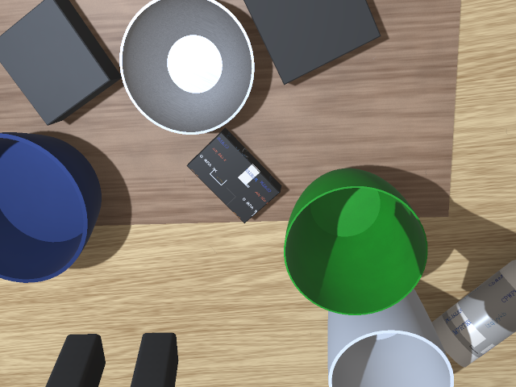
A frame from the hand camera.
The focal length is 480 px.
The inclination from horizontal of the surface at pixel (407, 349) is 87 degrees.
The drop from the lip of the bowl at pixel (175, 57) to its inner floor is 0.028 metres.
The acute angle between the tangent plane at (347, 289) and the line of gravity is 5 degrees.
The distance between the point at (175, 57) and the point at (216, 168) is 0.097 metres.
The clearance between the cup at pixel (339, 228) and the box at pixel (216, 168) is 0.020 metres.
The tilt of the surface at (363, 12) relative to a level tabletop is 0 degrees.
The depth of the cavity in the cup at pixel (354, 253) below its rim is 0.098 metres.
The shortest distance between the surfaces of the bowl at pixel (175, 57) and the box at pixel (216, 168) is 0.009 metres.
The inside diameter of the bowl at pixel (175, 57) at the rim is 0.101 metres.
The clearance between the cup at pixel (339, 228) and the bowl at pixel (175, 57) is 0.079 metres.
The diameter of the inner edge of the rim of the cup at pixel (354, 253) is 0.093 metres.
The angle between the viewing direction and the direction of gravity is 19 degrees.
